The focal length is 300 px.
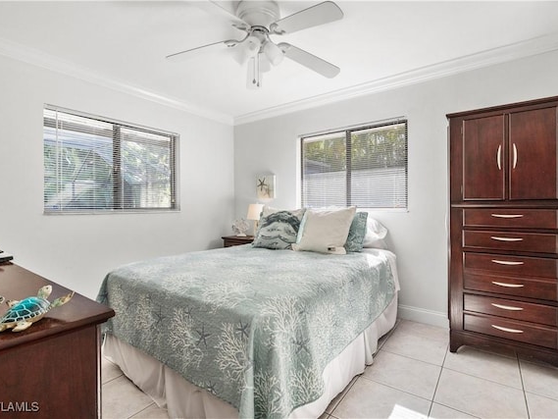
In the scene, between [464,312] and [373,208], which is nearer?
[464,312]

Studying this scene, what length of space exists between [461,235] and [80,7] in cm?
309

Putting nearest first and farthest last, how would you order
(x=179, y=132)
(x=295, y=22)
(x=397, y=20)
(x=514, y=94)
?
1. (x=295, y=22)
2. (x=397, y=20)
3. (x=514, y=94)
4. (x=179, y=132)

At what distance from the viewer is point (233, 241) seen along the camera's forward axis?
3857 mm

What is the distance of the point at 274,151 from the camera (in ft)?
13.3

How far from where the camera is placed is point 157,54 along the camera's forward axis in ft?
8.61

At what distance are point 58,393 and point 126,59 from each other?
2800 mm

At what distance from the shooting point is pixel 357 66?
2786 mm

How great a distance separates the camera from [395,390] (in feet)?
6.03

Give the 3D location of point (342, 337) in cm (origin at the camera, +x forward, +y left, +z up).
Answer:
(173, -37, -74)

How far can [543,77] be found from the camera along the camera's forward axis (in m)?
2.36

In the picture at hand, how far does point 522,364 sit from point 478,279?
0.66 metres

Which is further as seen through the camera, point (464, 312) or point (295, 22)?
point (464, 312)

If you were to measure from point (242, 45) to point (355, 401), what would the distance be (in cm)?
250

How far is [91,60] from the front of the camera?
2.73m

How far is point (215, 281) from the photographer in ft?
5.59

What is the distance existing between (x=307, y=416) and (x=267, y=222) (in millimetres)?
1847

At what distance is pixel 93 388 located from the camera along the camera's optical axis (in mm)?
778

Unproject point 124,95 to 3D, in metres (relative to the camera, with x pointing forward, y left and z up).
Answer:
(3.26, 1.66, 1.22)

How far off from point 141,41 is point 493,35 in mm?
2752

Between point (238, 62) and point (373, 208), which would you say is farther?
point (373, 208)

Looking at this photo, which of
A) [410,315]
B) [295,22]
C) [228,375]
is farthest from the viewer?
[410,315]

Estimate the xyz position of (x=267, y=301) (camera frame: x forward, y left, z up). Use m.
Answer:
(1.37, 0.05, -0.42)
